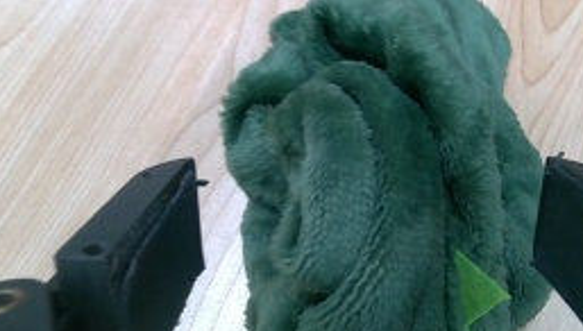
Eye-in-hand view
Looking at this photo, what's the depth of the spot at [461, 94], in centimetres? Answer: 10.8 centimetres
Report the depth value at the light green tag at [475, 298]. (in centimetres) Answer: 11.1 centimetres
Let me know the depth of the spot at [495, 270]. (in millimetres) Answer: 99 millimetres
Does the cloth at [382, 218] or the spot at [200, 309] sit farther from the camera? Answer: the spot at [200, 309]
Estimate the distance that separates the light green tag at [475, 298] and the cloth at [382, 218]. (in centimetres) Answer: 3.0 centimetres
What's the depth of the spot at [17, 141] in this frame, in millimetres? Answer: 215 millimetres
